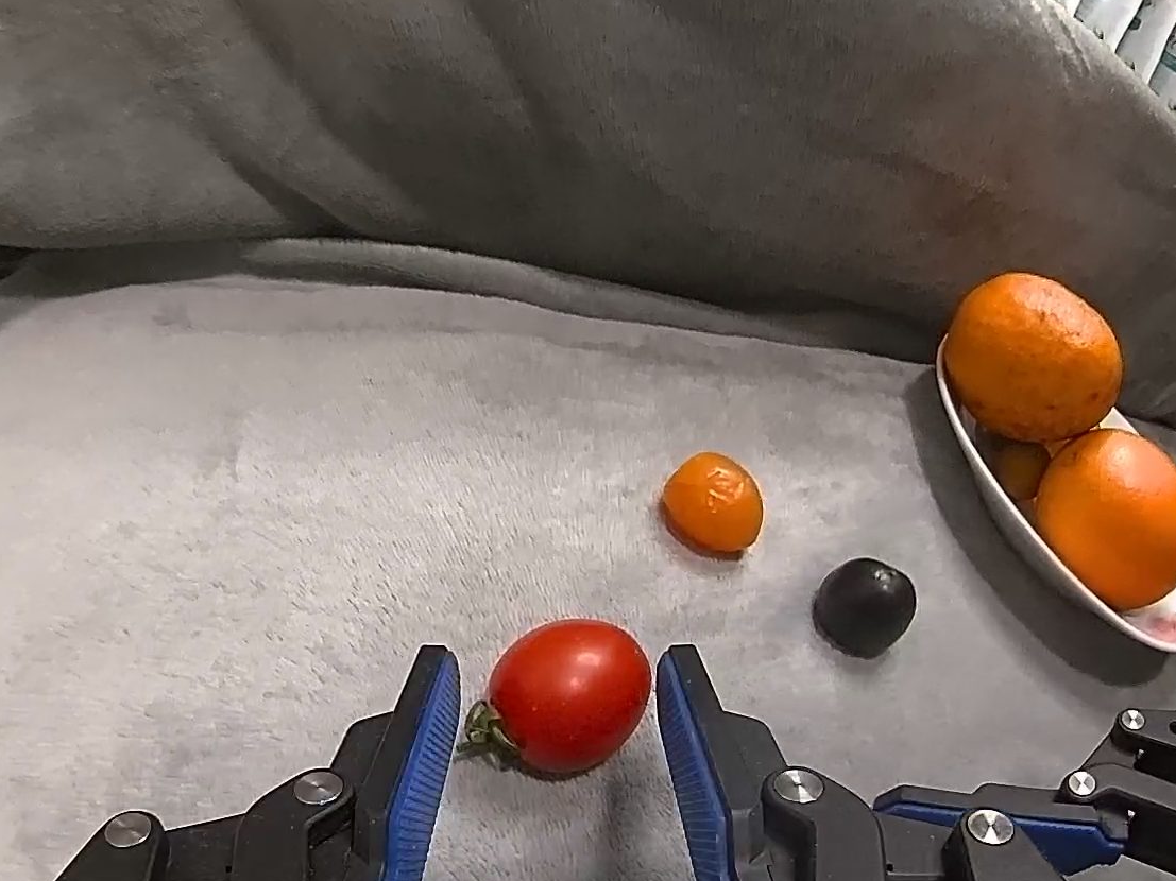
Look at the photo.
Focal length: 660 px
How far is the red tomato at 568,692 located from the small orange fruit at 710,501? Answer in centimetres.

7.3

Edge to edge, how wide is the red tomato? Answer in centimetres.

3.0

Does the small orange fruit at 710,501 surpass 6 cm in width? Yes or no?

No

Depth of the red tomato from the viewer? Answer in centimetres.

11.9

